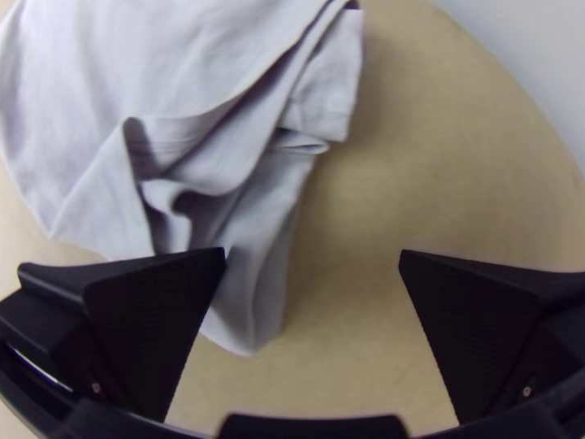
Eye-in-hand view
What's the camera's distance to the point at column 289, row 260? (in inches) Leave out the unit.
5.8

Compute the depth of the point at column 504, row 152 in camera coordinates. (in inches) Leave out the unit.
8.0

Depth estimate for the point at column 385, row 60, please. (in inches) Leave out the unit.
7.3

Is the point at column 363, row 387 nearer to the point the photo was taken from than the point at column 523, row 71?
Yes

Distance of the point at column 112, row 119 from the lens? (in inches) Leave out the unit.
4.6

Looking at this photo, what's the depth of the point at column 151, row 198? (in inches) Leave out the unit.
4.0

